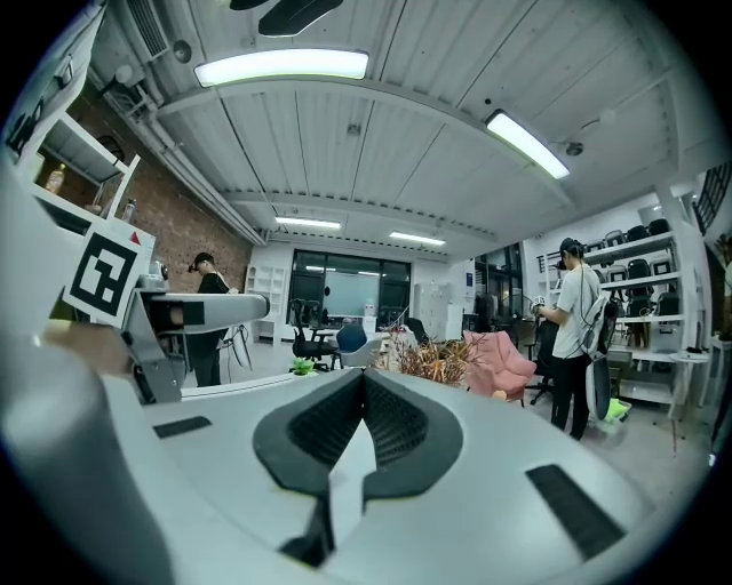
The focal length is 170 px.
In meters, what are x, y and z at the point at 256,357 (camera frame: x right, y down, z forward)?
(-2.060, 1.375, 2.828)

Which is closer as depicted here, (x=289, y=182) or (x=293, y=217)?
(x=289, y=182)

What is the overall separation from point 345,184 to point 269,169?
1.133 meters

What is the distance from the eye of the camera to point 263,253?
4060 millimetres

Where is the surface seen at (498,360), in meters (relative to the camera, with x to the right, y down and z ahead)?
(1.537, 0.883, 1.631)

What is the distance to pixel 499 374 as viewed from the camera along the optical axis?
4.919 feet

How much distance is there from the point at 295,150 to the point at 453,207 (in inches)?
101.14

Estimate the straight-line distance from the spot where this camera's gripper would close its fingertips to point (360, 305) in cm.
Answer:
438.0

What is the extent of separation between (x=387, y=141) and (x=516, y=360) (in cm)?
276.0

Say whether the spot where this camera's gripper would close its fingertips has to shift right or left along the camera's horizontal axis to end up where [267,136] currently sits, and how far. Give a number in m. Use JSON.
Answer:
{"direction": "left", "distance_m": 1.107}

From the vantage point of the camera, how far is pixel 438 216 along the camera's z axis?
302.7 cm

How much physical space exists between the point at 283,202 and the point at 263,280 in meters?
2.153

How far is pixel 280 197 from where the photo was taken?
2.567 m

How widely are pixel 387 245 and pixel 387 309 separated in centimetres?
174.3

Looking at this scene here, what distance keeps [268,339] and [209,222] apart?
9.837 ft

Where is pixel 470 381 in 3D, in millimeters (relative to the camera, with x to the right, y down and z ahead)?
(1112, 1024, 1533)

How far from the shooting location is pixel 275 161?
1853mm

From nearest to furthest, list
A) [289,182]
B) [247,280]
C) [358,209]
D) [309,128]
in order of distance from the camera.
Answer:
1. [309,128]
2. [289,182]
3. [358,209]
4. [247,280]

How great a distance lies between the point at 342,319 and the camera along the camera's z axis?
171.08 inches

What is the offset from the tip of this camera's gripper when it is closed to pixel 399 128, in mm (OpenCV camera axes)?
(353, -1640, 1282)

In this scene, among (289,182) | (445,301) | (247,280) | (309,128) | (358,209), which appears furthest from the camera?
(445,301)

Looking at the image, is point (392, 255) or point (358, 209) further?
point (392, 255)

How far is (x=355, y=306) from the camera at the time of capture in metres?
4.428

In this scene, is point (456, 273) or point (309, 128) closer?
point (309, 128)

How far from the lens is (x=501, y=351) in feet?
5.440

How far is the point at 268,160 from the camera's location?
1.820m

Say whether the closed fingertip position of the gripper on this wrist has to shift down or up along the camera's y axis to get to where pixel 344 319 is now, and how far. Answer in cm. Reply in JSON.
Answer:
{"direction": "down", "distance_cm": 83.5}
